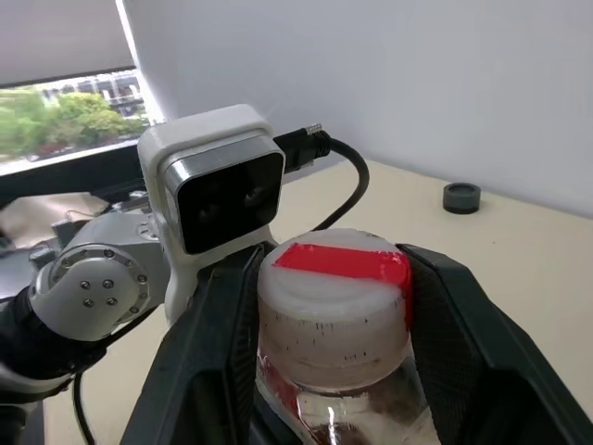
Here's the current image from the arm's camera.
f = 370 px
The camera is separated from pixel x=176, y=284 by 151 mm.
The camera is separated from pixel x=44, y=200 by 1206 mm.
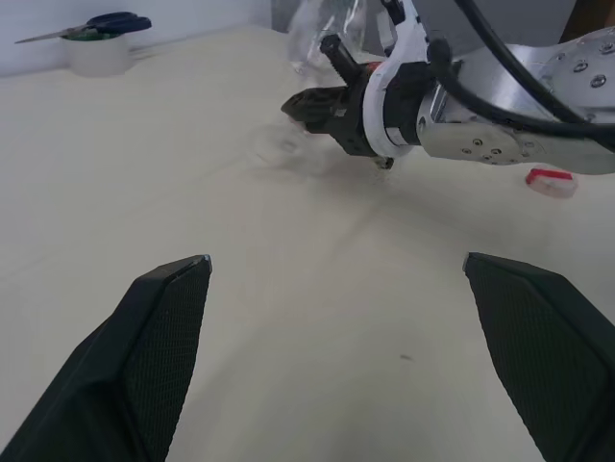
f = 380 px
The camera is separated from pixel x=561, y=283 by 74 mm.
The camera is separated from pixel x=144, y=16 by 586 mm.
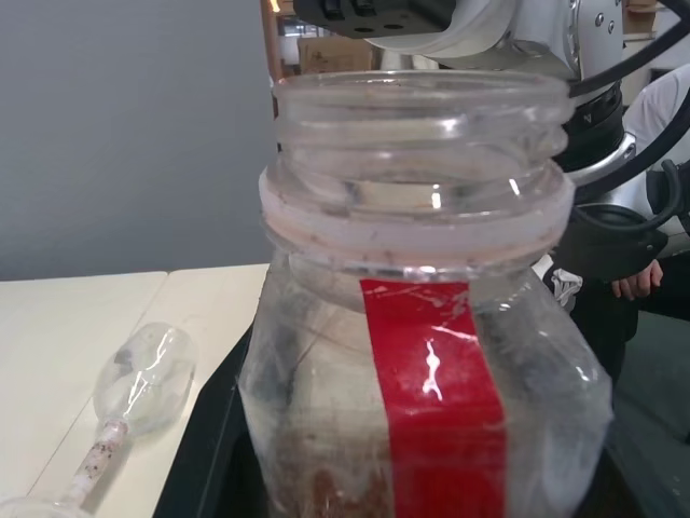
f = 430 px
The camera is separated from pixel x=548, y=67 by 185 mm.
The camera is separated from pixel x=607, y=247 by 246 mm.
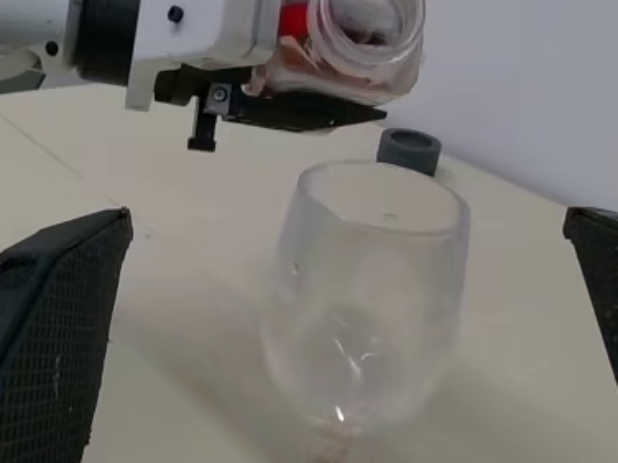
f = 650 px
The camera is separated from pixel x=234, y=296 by 437 mm.
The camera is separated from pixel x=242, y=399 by 358 mm.
